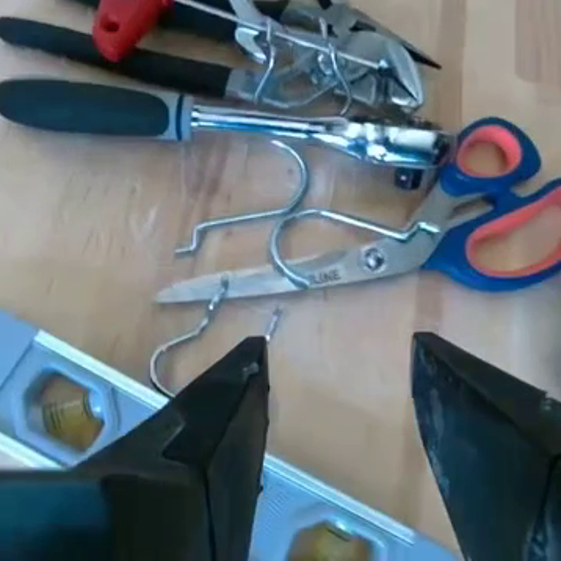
the level bar at (55,395) lateral side vs the fingertips - Left.
gripper approach offset of the level bar at (55,395) - 57 mm.
